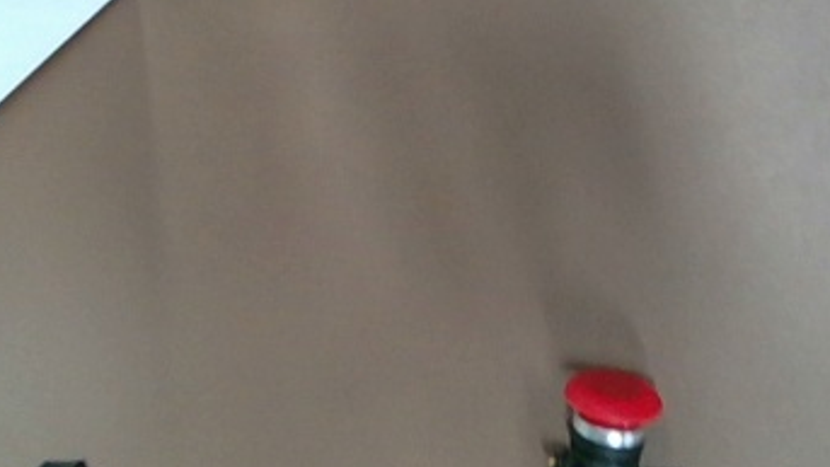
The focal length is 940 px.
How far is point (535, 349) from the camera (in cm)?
39.5
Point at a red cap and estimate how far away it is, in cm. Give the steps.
Location: (615, 400)
Edge pixels: (567, 399), (661, 399)
Apparent size = 661 - 567 = 94 px
Actual size ≈ 3.8 cm
Distance = focal length × actual size / apparent size = 940 × 3.8 / 94 = 38.0 cm
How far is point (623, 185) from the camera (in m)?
0.379
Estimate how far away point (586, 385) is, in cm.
37.2
